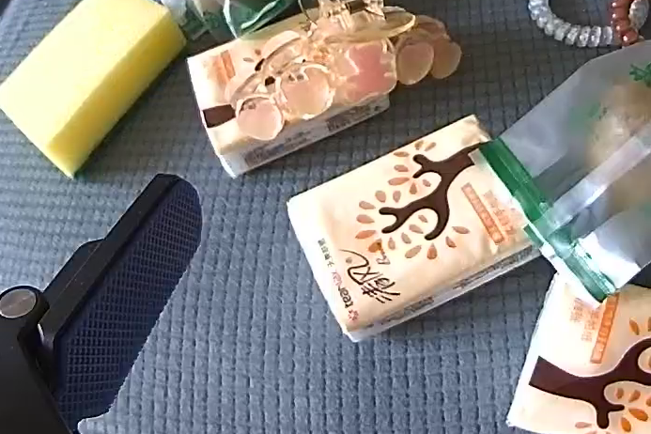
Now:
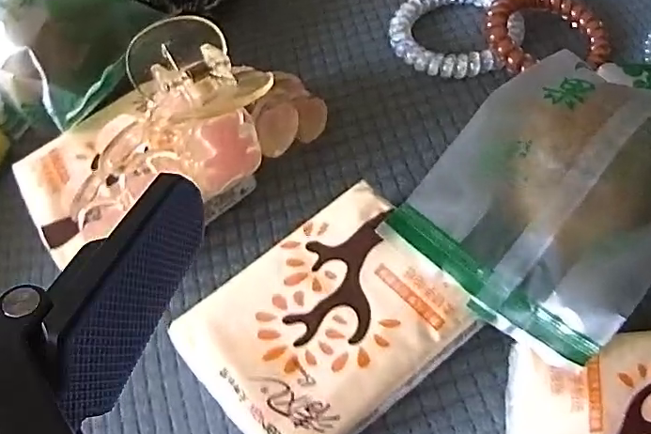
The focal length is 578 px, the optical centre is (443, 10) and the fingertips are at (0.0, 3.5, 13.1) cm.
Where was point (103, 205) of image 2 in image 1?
[259, 98]
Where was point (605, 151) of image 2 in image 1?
out of view
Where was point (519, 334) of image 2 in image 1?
[559, 264]
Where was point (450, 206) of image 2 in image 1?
[533, 147]
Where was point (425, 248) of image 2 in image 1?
[504, 176]
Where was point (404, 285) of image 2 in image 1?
[481, 202]
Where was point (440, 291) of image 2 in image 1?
[507, 213]
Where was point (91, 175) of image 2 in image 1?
[254, 74]
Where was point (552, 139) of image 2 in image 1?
[625, 109]
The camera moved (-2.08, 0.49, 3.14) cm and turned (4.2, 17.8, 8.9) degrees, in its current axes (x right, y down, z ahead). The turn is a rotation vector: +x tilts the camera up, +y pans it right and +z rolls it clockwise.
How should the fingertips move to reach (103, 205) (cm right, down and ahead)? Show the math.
Match in image 1: (259, 98)
Lens distortion: too large to triangulate
Estimated depth ≈ 13.7 cm
Right of the camera ≈ -9.7 cm
Down from the camera ≈ 5.5 cm
From the fingertips = (right, down, depth) - fingertips = (-9.7, 5.5, 13.7) - (0.0, 3.5, 13.1) = (-9.7, 2.0, 0.6) cm
Would the fingertips close on that exact spot? no
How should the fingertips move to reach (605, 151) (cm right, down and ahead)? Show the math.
Match in image 1: out of view, so can't triangulate
Estimated depth ≈ 13.9 cm
Right of the camera ≈ 4.1 cm
Down from the camera ≈ 3.6 cm
From the fingertips = (right, down, depth) - fingertips = (4.1, 3.6, 13.9) - (0.0, 3.5, 13.1) = (4.1, 0.1, 0.8) cm
Would the fingertips close on that exact spot? maybe
